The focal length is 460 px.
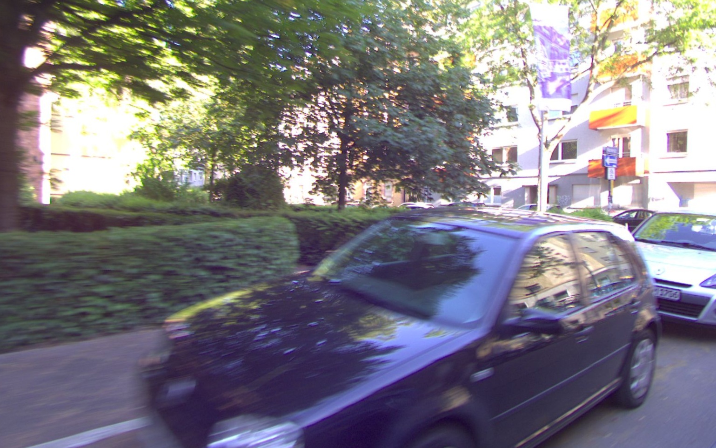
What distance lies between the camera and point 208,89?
25.3 ft

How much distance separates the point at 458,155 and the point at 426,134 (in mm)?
3610

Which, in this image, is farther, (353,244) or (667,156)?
(667,156)

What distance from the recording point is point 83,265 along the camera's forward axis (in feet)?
14.2

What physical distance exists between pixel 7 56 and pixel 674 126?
2853 centimetres

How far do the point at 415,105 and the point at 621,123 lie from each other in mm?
19591

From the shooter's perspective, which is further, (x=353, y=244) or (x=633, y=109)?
(x=633, y=109)

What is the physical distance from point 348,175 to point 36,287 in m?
13.9

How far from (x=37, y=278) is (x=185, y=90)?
4.39 meters

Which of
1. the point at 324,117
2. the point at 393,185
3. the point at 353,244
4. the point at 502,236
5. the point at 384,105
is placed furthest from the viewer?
the point at 393,185

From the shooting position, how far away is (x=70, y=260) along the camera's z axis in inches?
168

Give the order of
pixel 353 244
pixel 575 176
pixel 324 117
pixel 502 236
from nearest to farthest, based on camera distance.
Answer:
pixel 502 236, pixel 353 244, pixel 324 117, pixel 575 176

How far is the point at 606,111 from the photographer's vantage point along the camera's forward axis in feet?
84.5

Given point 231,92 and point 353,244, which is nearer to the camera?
point 353,244

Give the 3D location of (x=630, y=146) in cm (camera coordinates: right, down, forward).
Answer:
(1726, -471, 2877)

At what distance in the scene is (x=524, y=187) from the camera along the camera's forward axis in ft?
103

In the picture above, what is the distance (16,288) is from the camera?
4003 millimetres

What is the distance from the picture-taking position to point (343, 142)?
14.5m

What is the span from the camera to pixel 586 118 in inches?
1096

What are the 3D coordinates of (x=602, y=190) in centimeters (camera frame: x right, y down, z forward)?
(1473, -197, 2744)

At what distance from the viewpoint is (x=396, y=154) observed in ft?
35.1

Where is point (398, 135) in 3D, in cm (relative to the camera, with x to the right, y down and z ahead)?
(97, -201, 1078)

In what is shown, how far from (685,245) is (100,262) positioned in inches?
270
